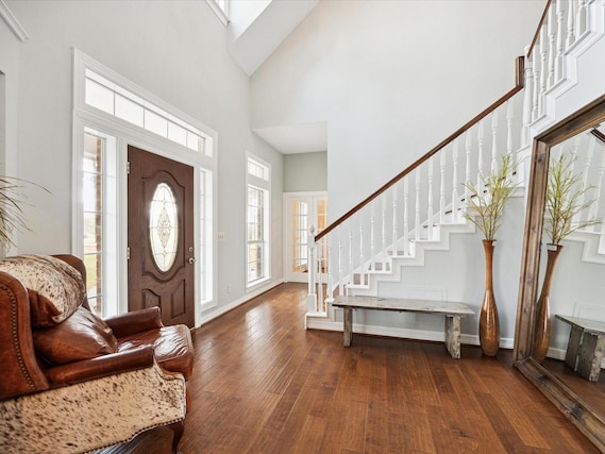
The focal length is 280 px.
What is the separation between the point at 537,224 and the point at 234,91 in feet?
13.7

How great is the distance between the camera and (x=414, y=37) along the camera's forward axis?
4220 mm

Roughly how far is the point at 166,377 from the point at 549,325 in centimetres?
268

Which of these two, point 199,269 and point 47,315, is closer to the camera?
point 47,315

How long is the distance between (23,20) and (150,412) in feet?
8.14

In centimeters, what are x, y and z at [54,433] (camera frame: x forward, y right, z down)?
(118, -101, 84)

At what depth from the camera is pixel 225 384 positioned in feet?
7.28

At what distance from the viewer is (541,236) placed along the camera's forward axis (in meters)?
2.34

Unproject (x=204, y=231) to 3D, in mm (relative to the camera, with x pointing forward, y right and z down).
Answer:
(3886, -1326, 57)

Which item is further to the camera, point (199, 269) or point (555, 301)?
point (199, 269)

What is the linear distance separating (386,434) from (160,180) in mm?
2946

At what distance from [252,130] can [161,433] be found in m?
4.36

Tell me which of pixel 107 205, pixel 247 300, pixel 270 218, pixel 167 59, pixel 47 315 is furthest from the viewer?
pixel 270 218

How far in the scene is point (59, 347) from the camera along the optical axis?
122 cm

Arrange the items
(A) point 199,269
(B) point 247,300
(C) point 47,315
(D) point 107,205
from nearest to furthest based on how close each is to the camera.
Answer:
(C) point 47,315, (D) point 107,205, (A) point 199,269, (B) point 247,300

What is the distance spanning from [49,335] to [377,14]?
534 cm

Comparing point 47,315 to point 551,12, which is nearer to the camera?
point 47,315

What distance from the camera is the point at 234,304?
4.39m

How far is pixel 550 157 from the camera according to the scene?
7.72ft

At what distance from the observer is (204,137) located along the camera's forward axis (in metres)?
3.80

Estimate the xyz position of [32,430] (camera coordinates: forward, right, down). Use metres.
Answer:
(1.16, -1.09, 0.82)

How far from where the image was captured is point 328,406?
6.30ft

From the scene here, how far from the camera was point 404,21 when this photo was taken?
14.0 ft
